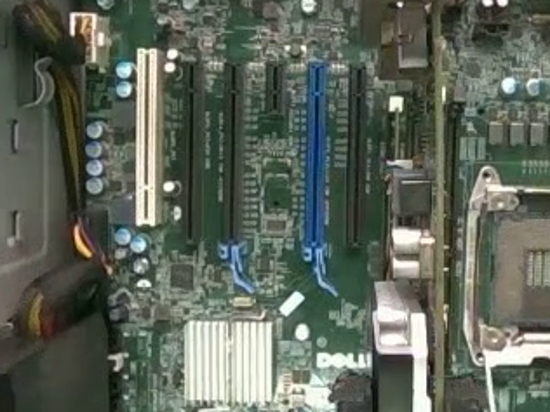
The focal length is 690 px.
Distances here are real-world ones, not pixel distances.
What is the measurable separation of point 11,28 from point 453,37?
0.660 ft

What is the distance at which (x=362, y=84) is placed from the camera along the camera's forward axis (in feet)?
1.103

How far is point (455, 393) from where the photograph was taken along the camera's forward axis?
0.141 m

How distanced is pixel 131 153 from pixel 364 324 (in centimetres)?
14.6

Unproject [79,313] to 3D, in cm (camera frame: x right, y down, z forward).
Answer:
(-8.7, 4.9, 32.5)

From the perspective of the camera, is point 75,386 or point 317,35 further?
point 317,35

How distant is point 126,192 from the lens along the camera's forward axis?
356 mm

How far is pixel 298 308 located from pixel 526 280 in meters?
0.118

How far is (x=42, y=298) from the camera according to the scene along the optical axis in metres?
0.293

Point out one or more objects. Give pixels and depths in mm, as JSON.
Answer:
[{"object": "green motherboard", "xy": [246, 287], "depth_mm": 339}, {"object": "CPU socket", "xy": [538, 270], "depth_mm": 338}, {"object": "gpu", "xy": [402, 372], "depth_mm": 135}]

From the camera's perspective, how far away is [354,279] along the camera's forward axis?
34.9cm

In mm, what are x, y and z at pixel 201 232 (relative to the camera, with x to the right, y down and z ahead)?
(-36, 13, 353)

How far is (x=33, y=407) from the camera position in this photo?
0.268 meters

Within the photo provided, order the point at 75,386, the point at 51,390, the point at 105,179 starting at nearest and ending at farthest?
the point at 51,390
the point at 75,386
the point at 105,179

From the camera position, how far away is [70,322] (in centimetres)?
31.4

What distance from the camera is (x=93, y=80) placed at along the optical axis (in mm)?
355

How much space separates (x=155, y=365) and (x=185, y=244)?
0.212ft

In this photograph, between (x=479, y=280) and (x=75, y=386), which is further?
(x=479, y=280)
